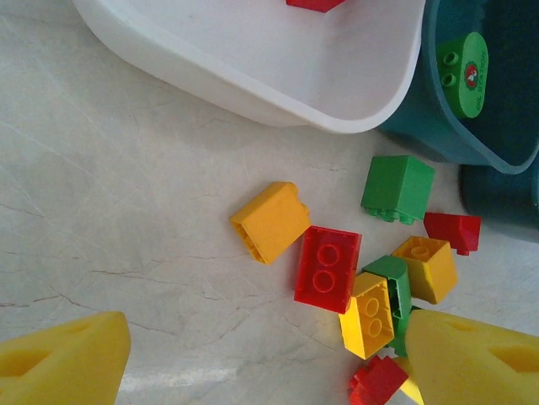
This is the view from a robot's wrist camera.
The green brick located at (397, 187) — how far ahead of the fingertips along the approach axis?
Along where the gripper points, the separation between its tips and the green brick located at (397, 187) is 5.3 inches.
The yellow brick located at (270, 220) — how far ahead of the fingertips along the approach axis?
Along where the gripper points, the separation between its tips and the yellow brick located at (270, 220) is 3.7 inches.
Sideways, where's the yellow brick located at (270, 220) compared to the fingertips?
The horizontal offset in the image from the tool tip to the yellow brick located at (270, 220) is 0.1 inches right.
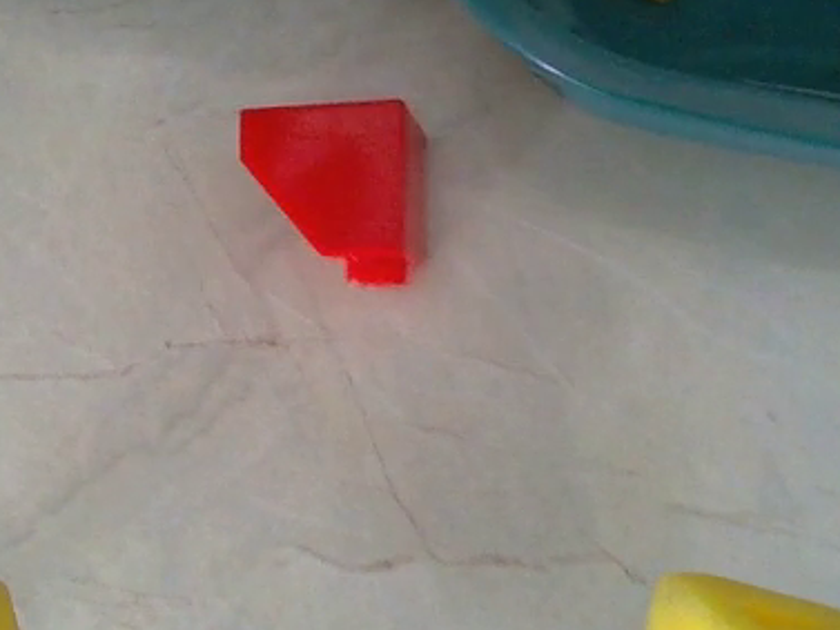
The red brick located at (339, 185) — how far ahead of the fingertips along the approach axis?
Along where the gripper points, the separation between its tips and the red brick located at (339, 185) is 3.3 inches.
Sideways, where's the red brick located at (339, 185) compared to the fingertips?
The horizontal offset in the image from the tool tip to the red brick located at (339, 185) is 0.1 inches right.
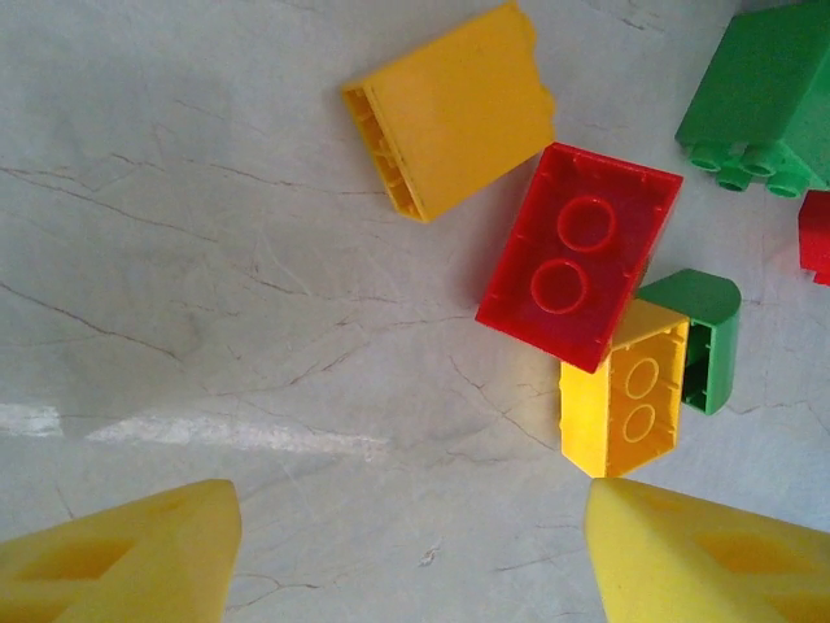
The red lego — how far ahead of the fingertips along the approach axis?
Along where the gripper points, the separation between its tips and the red lego is 1.9 inches.
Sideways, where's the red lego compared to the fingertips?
The horizontal offset in the image from the tool tip to the red lego is 1.6 inches right.
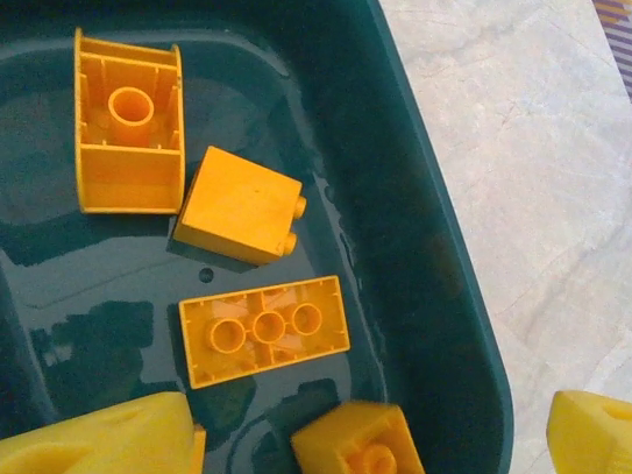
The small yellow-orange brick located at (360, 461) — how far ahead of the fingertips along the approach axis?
Along where the gripper points, the separation between its tips and the small yellow-orange brick located at (360, 461) is 1.9 inches.
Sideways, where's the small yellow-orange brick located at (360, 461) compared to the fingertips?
The horizontal offset in the image from the tool tip to the small yellow-orange brick located at (360, 461) is 0.1 inches left.
